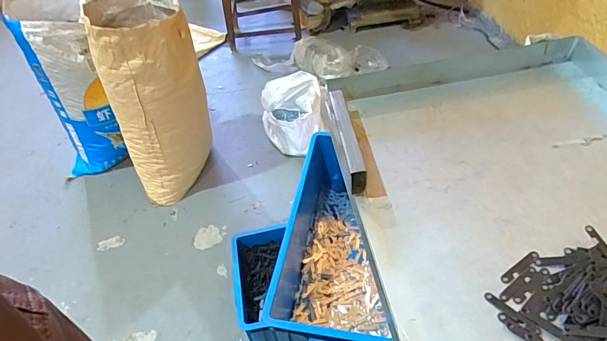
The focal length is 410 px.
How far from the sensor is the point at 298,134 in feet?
5.735

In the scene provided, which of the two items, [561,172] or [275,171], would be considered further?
[275,171]

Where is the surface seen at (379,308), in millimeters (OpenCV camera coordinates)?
(186, 341, 1008)

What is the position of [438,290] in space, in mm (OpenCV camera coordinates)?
(131, 117, 399)

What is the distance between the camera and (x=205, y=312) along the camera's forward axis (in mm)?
1332

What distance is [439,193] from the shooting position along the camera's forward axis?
48.9 cm

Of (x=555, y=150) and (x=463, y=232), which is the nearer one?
(x=463, y=232)

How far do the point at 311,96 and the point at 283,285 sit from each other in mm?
1062

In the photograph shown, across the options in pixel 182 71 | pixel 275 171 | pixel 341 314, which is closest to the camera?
pixel 341 314

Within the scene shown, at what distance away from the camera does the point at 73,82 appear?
146.7 centimetres

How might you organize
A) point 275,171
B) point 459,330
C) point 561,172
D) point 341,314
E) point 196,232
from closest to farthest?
point 459,330
point 561,172
point 341,314
point 196,232
point 275,171

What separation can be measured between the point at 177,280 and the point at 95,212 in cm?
58.1

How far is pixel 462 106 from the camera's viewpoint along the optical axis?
2.003 ft

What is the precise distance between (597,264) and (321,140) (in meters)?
0.856

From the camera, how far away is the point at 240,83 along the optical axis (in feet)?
7.518

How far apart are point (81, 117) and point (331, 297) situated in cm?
123.2

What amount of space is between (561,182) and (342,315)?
66.5 centimetres

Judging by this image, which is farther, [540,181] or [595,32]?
[595,32]

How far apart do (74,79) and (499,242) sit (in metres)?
1.523

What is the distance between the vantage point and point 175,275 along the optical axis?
56.01 inches

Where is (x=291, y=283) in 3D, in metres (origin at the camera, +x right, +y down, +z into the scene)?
(-0.033, 0.296, 1.070)

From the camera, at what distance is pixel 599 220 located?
1.430ft

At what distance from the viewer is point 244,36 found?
2.719 meters
